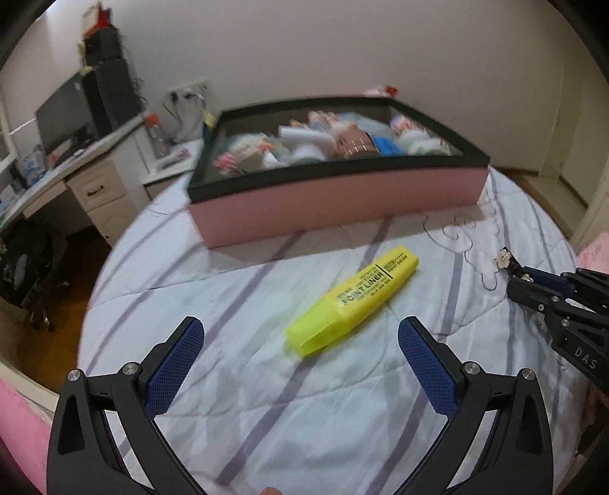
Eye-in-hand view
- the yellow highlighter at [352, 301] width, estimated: 0.025 m
